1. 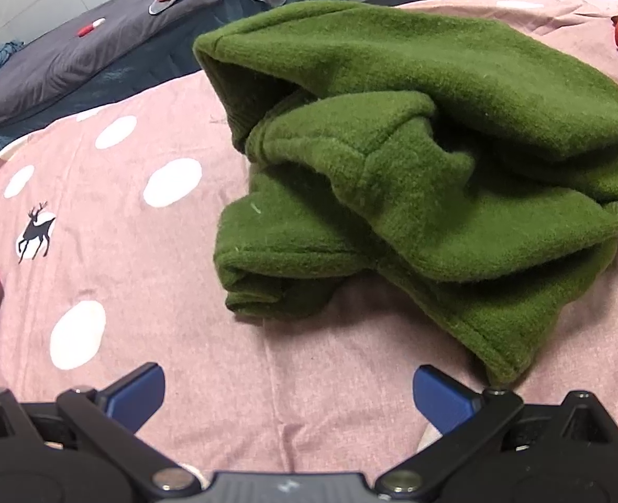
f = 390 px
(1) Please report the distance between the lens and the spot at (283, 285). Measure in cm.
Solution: Its depth is about 23.5 centimeters.
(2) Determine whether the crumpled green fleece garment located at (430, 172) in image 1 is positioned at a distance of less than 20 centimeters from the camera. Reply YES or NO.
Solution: YES
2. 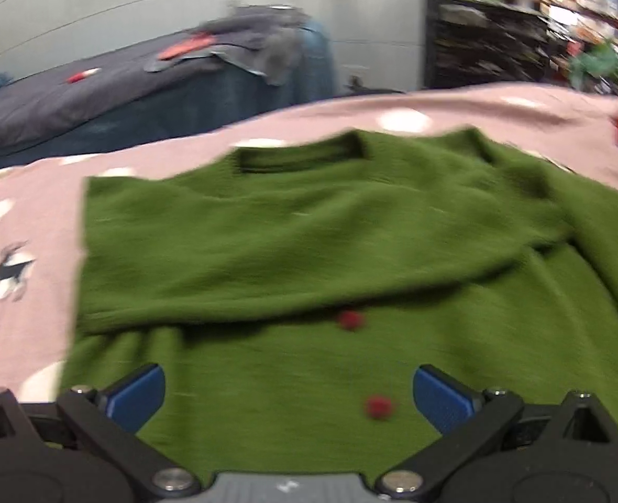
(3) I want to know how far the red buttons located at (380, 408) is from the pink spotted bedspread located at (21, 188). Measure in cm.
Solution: ~59.1 centimeters
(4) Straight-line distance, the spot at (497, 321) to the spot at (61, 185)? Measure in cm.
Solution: Best guess: 54.8 centimeters.
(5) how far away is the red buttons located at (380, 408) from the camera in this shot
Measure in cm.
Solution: The depth is 19.9 centimeters.
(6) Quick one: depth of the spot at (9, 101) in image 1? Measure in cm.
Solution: Maybe 99.1 centimeters.
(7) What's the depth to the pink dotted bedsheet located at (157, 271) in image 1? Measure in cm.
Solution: Roughly 31.8 centimeters from the viewpoint.
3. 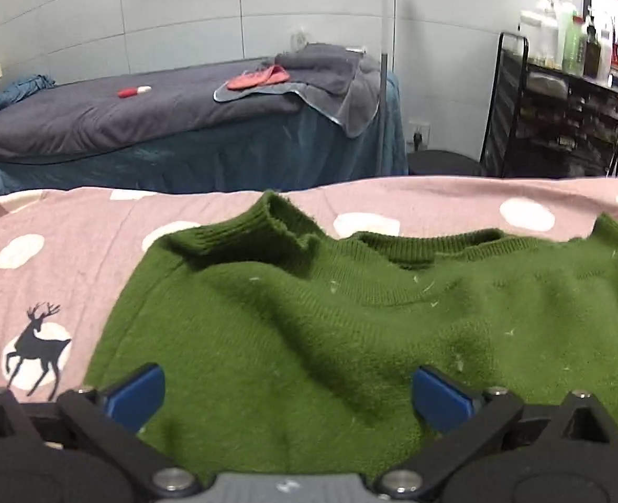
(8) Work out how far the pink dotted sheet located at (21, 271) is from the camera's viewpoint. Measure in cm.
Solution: 33.2 centimeters from the camera.
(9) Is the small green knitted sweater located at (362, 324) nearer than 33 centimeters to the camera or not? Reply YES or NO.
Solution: YES
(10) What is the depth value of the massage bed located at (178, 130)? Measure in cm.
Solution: The depth is 84.2 centimeters.
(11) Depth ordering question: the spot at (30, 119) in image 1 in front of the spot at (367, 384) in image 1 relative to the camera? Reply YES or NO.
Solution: NO
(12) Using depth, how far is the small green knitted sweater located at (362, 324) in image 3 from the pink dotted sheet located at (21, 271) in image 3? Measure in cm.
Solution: Roughly 35.9 centimeters.
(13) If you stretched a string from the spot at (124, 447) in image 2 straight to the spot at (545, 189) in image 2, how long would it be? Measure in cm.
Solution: I'd say 34.1 centimeters.
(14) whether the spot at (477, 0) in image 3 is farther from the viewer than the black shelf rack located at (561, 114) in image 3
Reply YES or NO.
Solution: YES
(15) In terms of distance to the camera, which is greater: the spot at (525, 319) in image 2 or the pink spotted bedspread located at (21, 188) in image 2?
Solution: The pink spotted bedspread located at (21, 188) in image 2, it's more distant.
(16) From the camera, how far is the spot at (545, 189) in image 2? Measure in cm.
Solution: 28.7 centimeters.
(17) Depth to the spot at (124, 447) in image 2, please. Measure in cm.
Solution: It's 6.4 centimeters away.
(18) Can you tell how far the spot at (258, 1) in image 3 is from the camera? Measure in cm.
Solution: 126.4 centimeters.
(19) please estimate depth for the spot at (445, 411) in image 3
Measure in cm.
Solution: I'd say 10.6 centimeters.
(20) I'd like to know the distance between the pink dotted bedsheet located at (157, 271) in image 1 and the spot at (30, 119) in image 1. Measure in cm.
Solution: Roughly 119.2 centimeters.
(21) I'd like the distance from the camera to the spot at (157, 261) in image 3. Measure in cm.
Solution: 23.9 centimeters or so.
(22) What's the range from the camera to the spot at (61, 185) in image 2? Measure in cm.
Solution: Its depth is about 46.7 centimeters.
